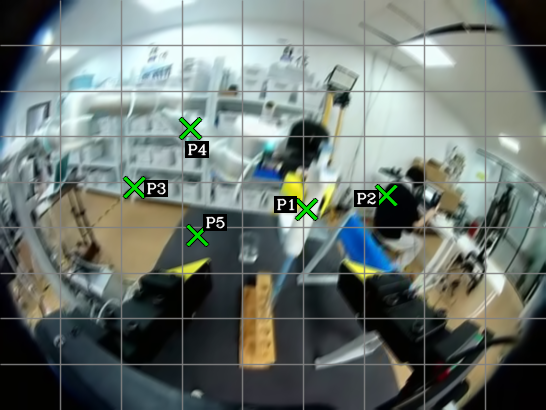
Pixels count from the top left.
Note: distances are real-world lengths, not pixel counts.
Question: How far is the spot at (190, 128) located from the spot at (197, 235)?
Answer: About 39.9 centimetres, straight-line.

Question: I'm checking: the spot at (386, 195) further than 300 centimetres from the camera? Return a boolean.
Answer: False

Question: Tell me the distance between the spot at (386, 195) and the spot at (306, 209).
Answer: Best guess: 156.2 centimetres.

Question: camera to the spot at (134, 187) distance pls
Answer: The depth is 195.7 centimetres.

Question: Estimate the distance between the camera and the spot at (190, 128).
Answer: It's roughly 48.5 centimetres from the lens.

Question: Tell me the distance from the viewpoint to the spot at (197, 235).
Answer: Approximately 65.1 centimetres.

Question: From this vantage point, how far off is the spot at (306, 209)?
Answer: I'd estimate 20.4 centimetres.

